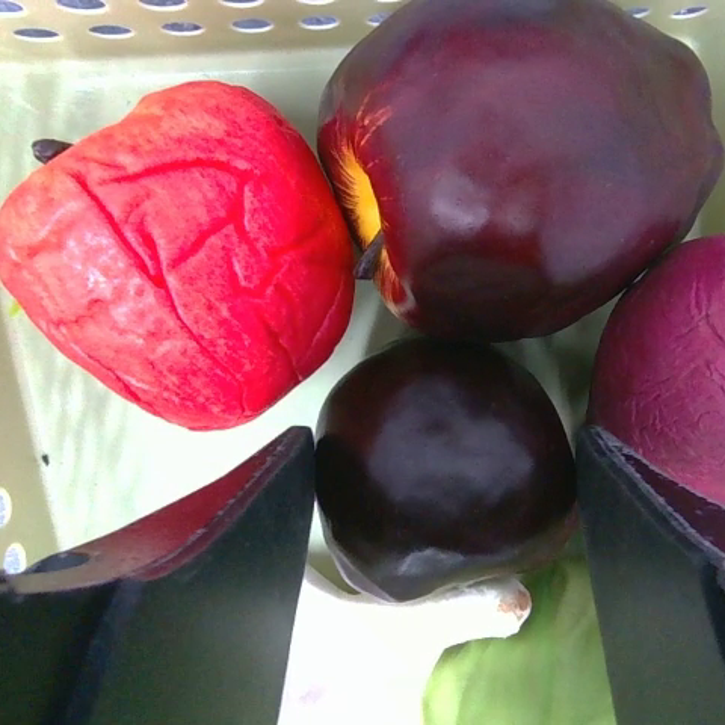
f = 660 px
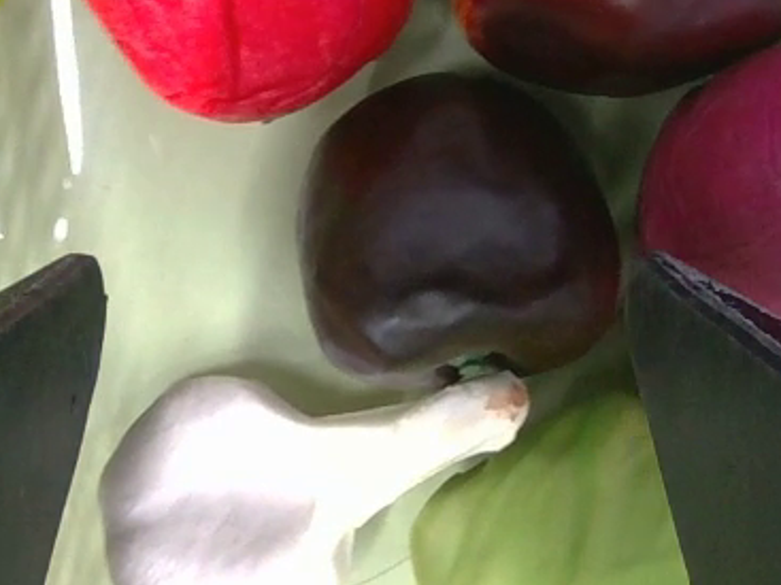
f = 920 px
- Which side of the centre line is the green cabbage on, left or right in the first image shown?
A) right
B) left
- A
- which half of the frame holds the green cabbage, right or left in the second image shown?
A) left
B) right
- B
